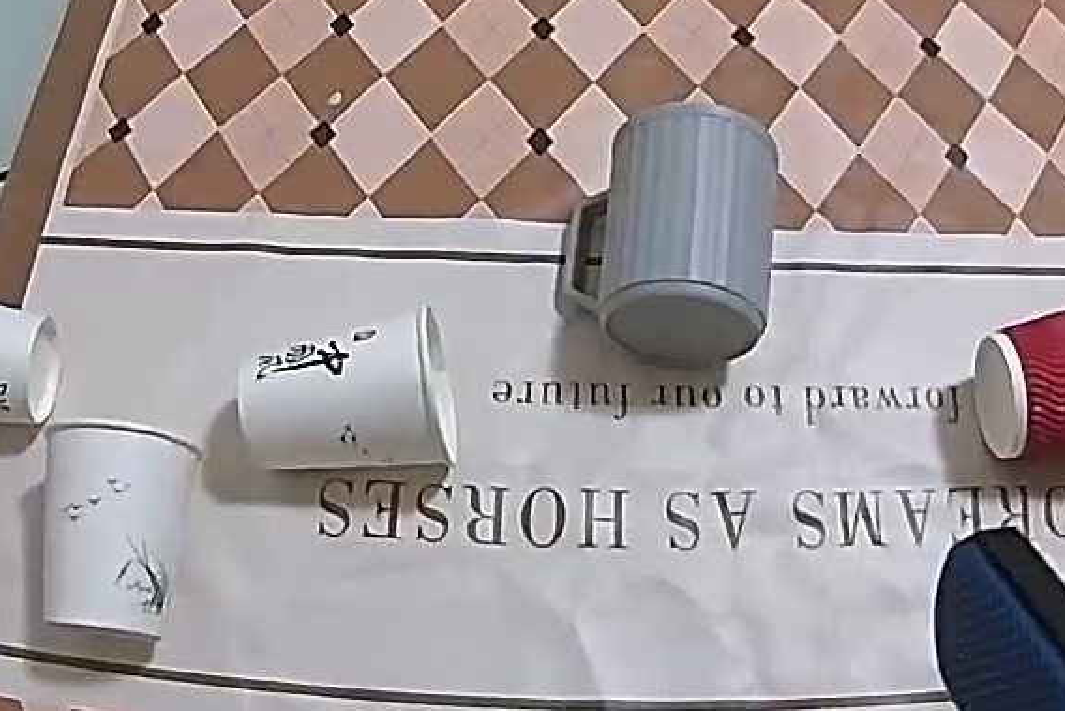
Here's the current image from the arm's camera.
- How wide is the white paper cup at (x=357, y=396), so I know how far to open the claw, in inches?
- Around 2.4 in.
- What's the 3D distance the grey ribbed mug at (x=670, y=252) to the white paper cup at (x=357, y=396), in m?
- Around 0.158 m.
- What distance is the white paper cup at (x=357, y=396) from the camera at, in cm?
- Around 50.9 cm.
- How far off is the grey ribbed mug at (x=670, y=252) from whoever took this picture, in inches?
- Around 20.8 in.
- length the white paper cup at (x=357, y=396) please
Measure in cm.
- Around 10.1 cm.
